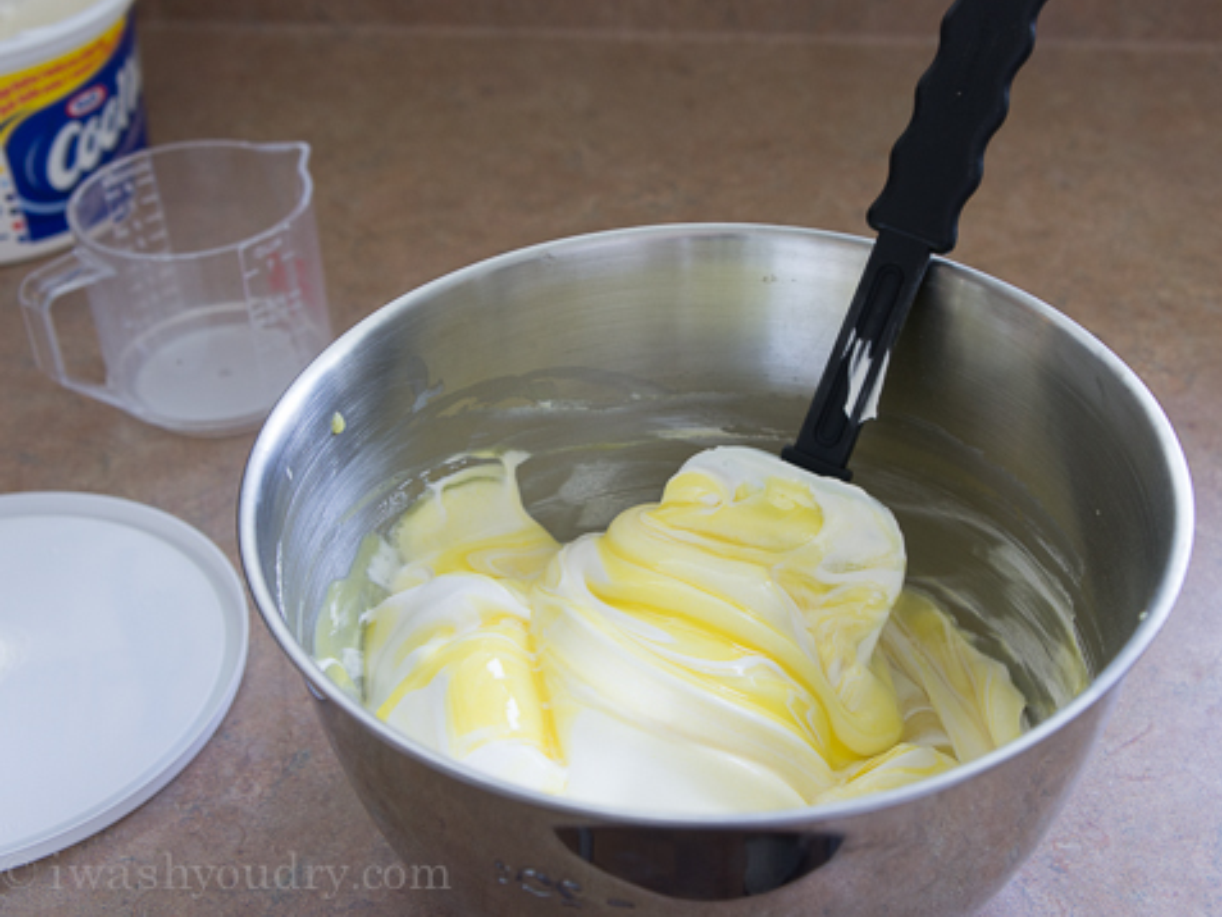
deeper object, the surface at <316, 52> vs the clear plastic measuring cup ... The surface at <316, 52>
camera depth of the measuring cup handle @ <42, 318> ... 24.9 in
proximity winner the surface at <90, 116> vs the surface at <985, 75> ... The surface at <985, 75>
